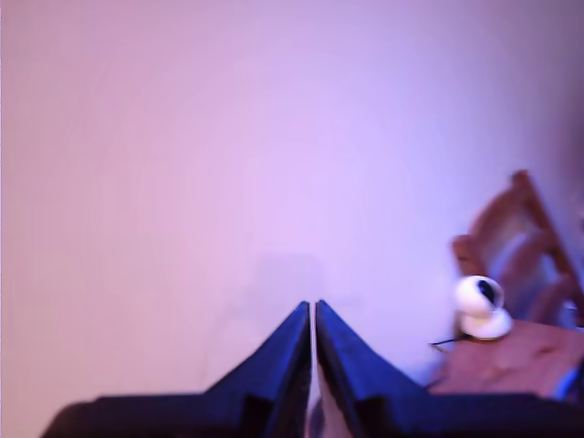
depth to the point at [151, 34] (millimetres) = 458
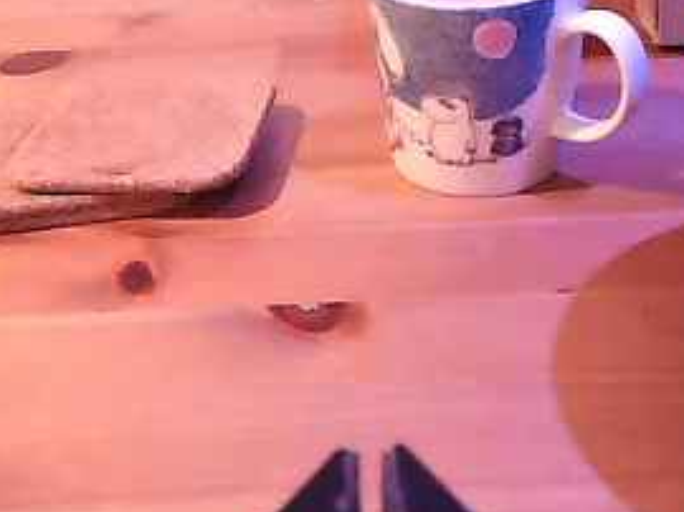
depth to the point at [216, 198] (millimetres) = 455
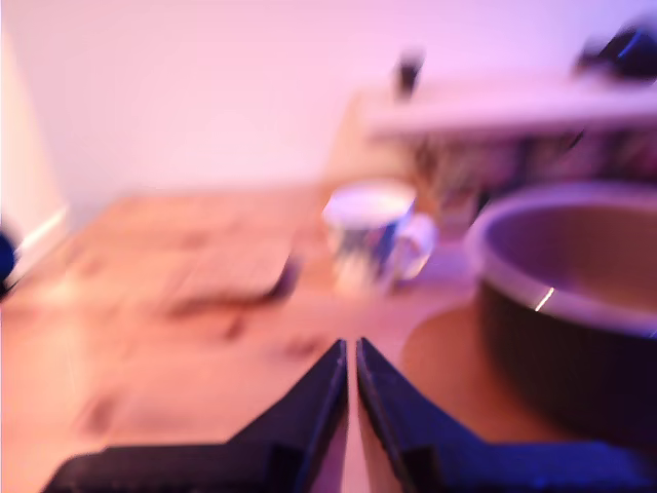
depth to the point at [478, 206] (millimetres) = 550
